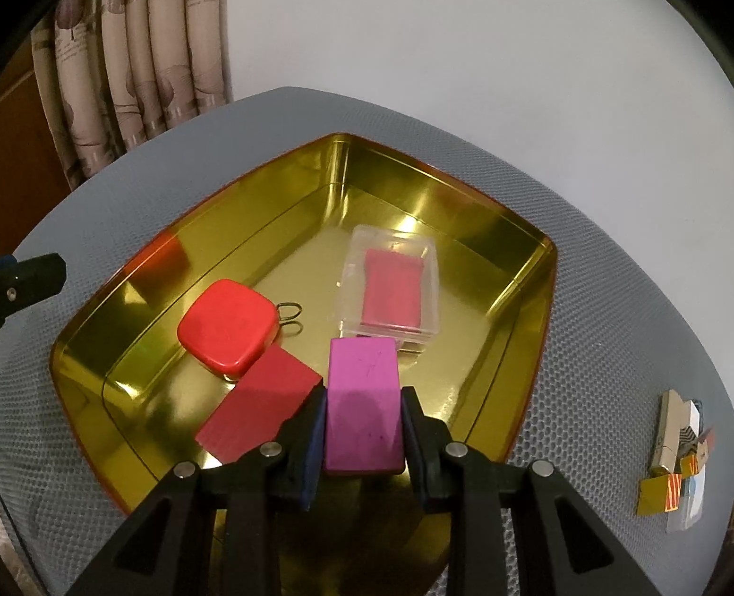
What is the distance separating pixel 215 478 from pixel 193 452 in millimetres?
109

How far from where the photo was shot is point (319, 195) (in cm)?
27.1

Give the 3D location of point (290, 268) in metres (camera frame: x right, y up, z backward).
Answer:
(-0.059, 0.023, -0.220)

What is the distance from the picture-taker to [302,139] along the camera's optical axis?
0.348 meters

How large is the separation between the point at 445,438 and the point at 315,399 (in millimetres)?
49

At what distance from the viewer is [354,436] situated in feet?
0.315

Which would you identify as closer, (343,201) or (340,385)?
(340,385)

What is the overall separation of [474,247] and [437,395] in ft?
0.465

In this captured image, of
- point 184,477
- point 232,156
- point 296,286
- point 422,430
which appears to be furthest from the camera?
point 232,156

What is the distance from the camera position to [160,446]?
5.25 inches

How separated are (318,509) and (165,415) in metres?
0.114

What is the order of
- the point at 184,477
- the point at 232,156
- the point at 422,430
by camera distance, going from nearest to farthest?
the point at 184,477, the point at 422,430, the point at 232,156

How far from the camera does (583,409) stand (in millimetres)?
184

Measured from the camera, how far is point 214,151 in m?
0.320

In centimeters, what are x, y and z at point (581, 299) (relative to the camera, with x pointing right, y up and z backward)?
(22.9, 0.0, -24.9)

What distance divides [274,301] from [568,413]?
0.820ft

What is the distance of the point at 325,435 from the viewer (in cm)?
9.7

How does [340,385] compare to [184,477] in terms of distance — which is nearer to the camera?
[184,477]

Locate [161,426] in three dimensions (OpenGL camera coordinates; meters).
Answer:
(-0.134, -0.083, -0.141)

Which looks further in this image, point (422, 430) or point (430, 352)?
point (430, 352)

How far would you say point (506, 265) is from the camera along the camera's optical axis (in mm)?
240

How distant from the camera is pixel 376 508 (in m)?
0.133

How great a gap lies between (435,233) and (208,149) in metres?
0.326
